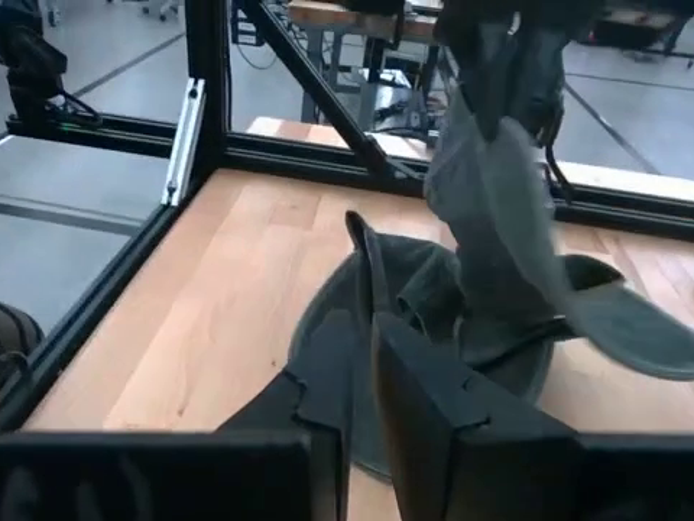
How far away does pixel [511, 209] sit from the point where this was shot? 25.8 cm from the camera.
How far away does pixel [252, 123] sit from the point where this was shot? 71.3 cm from the camera.
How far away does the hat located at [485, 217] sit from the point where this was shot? 29.0 cm from the camera.
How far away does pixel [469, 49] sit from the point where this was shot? 26.3 cm from the camera.
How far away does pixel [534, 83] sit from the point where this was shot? 25.3 cm from the camera.
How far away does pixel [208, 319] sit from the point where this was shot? 38.8 cm from the camera.
